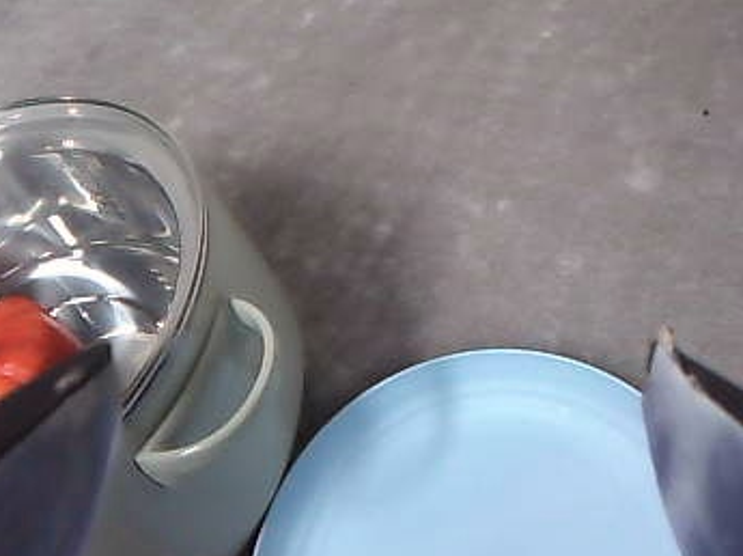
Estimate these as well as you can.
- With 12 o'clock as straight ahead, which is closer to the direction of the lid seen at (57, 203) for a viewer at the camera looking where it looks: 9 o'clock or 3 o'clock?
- 9 o'clock
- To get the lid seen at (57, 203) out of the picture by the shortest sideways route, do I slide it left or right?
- Left
